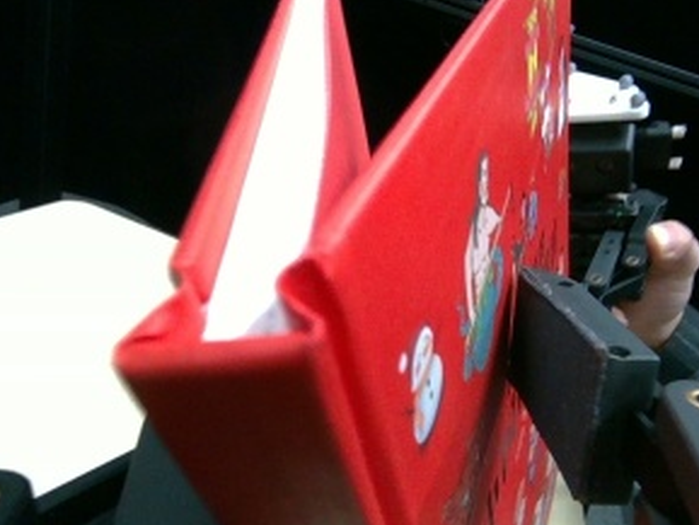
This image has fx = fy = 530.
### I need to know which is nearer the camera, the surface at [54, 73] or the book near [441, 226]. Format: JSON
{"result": "book near [441, 226]"}

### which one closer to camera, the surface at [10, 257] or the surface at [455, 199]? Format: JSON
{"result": "surface at [455, 199]"}

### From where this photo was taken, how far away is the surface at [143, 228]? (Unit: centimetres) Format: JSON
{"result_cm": 60.2}

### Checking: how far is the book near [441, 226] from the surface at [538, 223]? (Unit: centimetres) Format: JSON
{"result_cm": 10.3}

